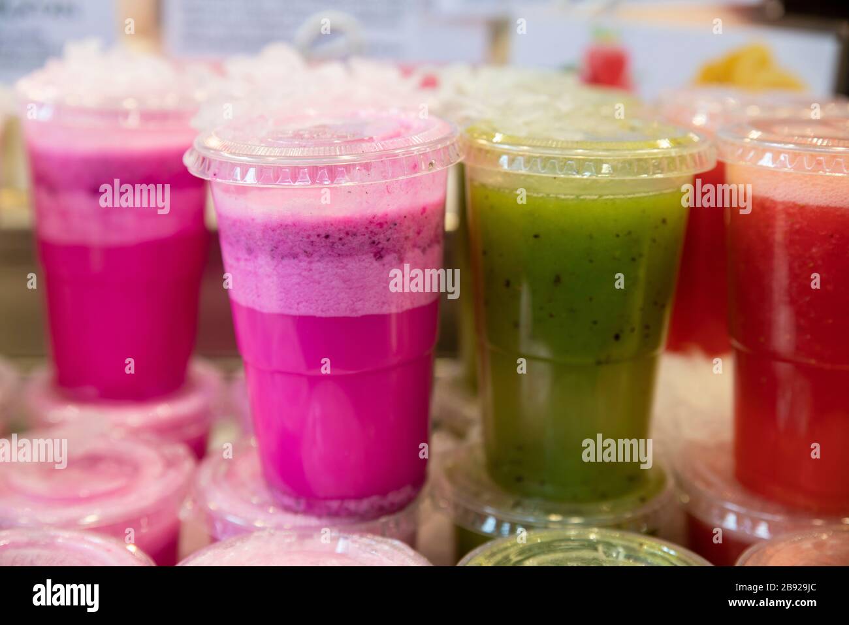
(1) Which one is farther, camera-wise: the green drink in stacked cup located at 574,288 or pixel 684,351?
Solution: Pixel 684,351.
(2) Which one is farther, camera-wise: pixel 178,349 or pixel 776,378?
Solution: Pixel 178,349.
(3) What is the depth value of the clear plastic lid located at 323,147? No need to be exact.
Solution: 486 mm.
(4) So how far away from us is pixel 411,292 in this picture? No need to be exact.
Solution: 505 mm.
